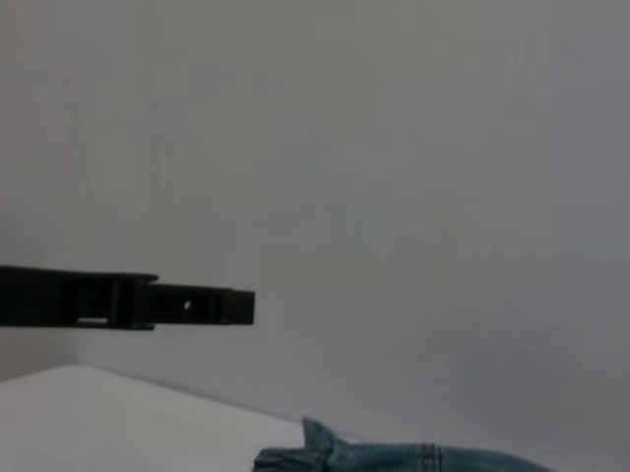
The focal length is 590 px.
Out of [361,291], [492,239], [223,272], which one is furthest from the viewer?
[223,272]

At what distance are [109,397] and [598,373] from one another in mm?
447

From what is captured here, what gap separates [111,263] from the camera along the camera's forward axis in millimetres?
640

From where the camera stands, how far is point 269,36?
52.1 centimetres

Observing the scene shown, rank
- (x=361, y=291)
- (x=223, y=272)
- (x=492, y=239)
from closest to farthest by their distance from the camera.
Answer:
(x=492, y=239) < (x=361, y=291) < (x=223, y=272)

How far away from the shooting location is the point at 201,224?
0.574 metres

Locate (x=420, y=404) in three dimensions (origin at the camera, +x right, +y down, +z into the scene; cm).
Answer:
(7.5, 12.9, 45.8)

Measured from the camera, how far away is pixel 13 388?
625 mm

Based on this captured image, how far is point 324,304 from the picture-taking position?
50.9 centimetres

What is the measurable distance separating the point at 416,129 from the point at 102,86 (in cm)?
34.9

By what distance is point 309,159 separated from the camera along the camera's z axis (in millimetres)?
508

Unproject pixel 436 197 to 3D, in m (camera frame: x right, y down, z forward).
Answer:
(0.085, -0.029, 0.445)

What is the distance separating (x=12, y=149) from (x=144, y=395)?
331mm

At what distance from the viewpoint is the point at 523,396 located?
1.342ft

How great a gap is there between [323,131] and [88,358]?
1.308ft

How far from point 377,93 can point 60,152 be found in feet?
1.246

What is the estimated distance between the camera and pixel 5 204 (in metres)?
0.713

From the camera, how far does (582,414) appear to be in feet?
1.282

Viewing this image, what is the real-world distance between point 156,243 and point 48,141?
0.605 ft

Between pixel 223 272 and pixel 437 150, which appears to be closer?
pixel 437 150

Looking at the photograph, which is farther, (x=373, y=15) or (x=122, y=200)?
(x=122, y=200)

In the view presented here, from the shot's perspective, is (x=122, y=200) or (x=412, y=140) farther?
(x=122, y=200)

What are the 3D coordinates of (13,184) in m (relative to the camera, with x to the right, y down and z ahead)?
(-0.360, -0.061, 0.702)
